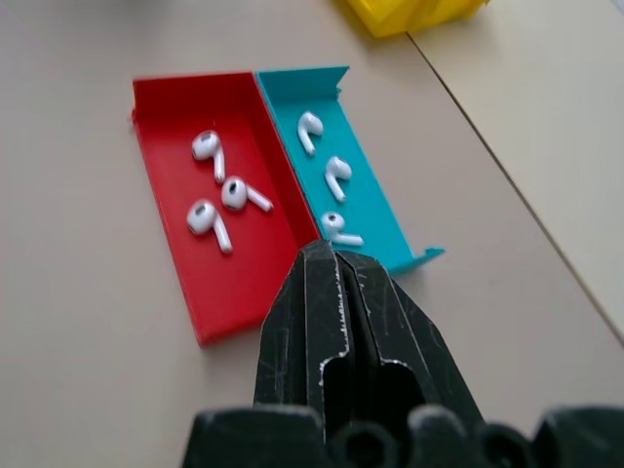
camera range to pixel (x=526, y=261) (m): 0.282
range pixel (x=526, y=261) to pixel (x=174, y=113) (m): 0.264
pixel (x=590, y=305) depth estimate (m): 0.284
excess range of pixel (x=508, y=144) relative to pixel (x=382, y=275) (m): 0.256
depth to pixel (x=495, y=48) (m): 0.390
